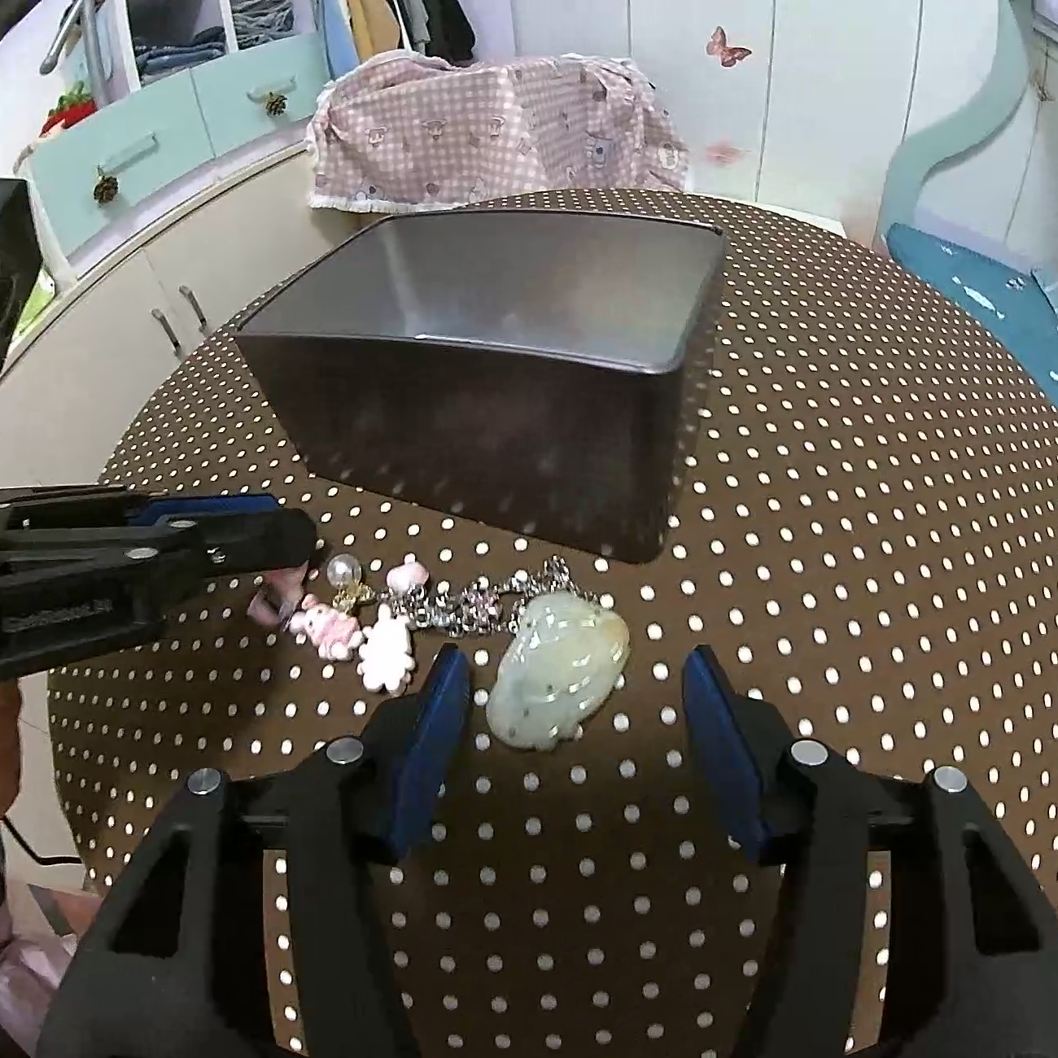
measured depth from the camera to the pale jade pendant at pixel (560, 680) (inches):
5
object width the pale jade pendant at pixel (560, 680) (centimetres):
3
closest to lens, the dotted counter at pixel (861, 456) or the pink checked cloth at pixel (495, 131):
dotted counter
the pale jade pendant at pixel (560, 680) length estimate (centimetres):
4
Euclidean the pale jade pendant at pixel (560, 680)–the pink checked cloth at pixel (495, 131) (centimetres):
92
